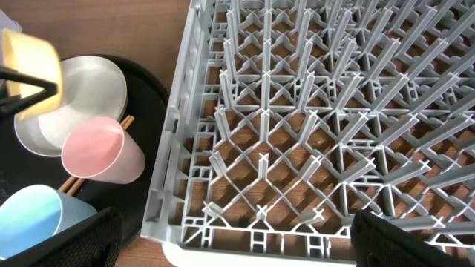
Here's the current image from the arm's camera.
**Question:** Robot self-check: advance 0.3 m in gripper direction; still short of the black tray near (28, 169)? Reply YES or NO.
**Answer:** NO

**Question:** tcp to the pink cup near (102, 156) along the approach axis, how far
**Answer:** 0.203 m

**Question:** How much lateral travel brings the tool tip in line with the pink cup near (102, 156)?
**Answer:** Left by 0.178 m

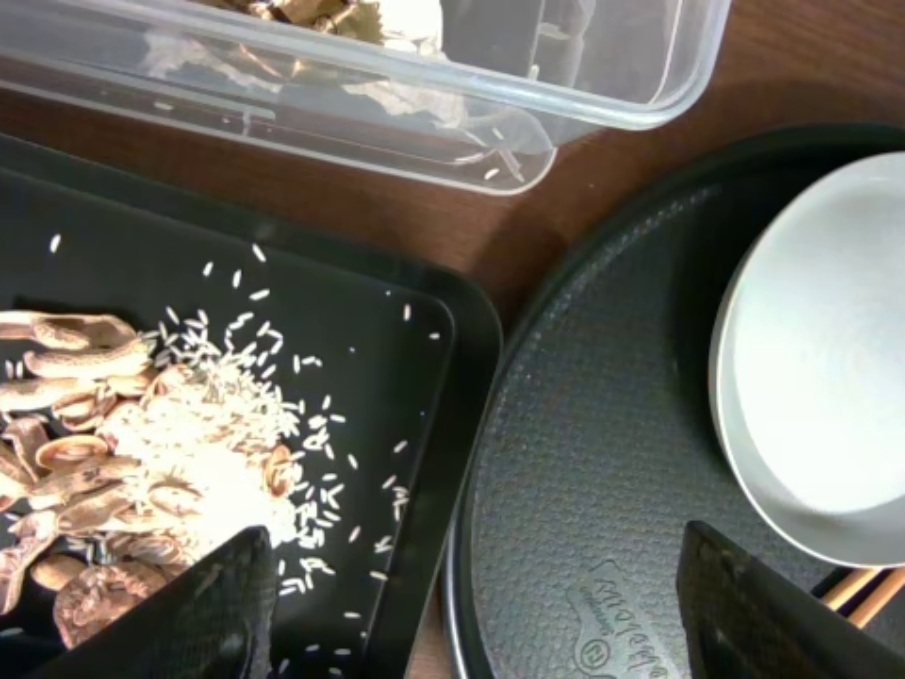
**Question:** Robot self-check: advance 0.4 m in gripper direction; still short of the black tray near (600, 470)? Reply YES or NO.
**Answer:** NO

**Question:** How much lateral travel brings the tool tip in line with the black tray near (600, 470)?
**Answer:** Right by 0.053 m

